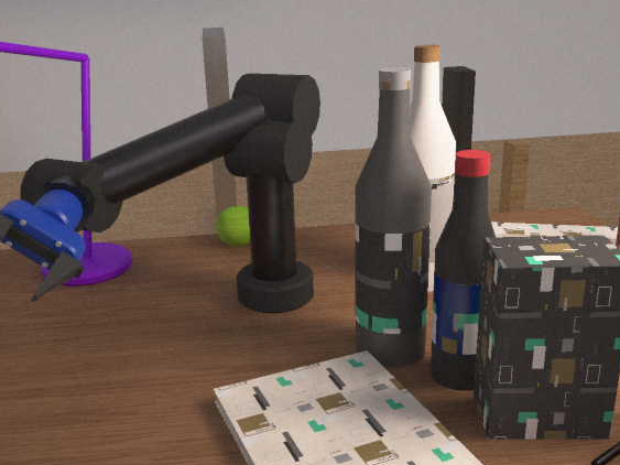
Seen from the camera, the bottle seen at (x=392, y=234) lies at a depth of 0.68 m.
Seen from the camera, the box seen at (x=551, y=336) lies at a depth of 0.59 m.
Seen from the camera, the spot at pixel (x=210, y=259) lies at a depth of 1.02 m.
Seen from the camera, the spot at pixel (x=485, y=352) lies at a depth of 0.63 m.
